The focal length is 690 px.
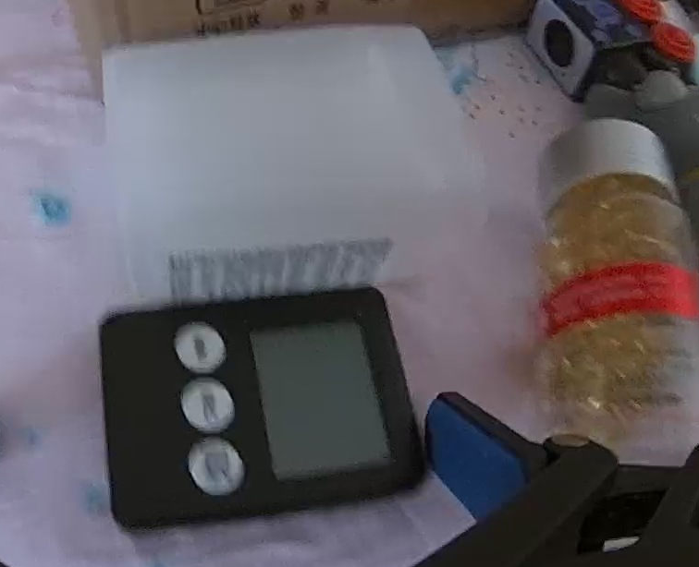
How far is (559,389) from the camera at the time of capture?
0.467 feet

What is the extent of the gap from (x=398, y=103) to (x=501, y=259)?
58 mm

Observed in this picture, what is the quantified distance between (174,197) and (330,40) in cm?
6.0

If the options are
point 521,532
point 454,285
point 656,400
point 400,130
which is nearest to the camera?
point 521,532

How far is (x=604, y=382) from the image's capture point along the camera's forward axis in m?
0.13

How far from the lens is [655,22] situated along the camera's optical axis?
22.3cm

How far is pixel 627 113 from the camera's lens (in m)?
0.20

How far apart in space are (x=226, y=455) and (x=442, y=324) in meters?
0.07

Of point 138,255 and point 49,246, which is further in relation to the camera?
point 49,246

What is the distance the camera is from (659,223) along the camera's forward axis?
0.15m

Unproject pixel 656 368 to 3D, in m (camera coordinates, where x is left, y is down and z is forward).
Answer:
(-0.063, 0.018, 0.129)

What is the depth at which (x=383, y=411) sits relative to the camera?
6.04 inches

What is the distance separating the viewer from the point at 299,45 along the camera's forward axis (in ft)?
0.53

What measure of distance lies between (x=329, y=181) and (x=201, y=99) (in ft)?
0.12

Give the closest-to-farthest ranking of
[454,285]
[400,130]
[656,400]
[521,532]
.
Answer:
[521,532] < [656,400] < [400,130] < [454,285]

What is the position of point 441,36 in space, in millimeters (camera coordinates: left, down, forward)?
(-34, -83, 225)

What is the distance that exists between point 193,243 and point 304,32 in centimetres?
6.3

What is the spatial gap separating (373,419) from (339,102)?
7.1cm

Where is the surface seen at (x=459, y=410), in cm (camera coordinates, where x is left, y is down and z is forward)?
(-2.2, 2.5, 13.5)

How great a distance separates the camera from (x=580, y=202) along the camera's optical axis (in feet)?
0.54

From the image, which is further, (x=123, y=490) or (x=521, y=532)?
(x=123, y=490)

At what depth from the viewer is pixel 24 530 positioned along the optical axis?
0.425 ft
